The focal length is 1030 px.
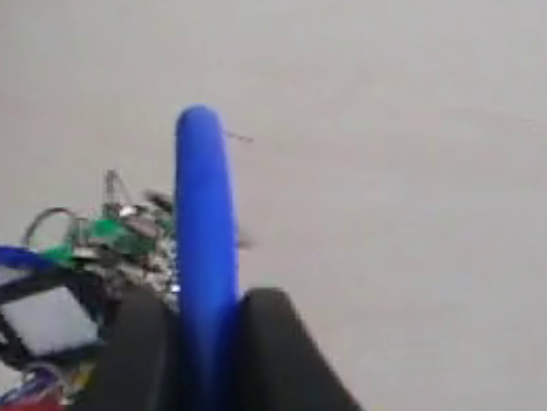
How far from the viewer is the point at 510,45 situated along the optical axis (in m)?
0.336

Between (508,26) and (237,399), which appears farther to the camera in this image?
(508,26)

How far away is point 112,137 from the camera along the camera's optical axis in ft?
1.159

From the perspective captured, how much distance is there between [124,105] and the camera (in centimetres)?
35.5

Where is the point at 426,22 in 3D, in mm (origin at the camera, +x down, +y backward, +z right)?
(-61, -343, 51)

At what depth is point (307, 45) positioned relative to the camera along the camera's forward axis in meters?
0.349

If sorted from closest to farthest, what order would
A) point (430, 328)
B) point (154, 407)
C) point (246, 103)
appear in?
1. point (154, 407)
2. point (430, 328)
3. point (246, 103)

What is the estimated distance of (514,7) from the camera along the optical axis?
33.9cm

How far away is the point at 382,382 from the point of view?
31.9 cm

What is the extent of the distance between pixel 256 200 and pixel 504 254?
7.8 cm

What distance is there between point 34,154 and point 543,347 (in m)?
0.177

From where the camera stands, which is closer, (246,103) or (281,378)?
(281,378)

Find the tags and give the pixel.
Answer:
[40, 328]

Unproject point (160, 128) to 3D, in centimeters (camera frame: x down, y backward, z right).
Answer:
(-2.6, -35.1, -3.9)

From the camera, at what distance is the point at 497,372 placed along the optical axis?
0.314 m

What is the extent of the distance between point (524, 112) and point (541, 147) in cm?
1.3

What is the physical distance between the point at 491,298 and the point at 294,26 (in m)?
0.110

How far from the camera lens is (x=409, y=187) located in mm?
331
